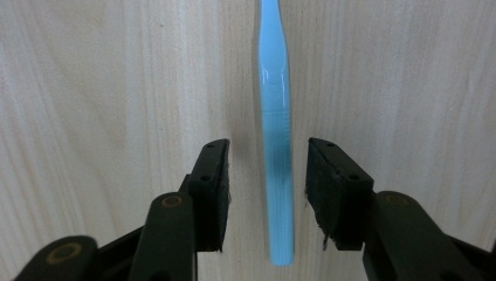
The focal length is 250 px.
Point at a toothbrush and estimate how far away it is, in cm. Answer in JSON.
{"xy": [273, 53], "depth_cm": 10.9}
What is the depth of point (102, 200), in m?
0.137
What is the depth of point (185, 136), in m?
0.125
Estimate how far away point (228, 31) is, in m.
0.110
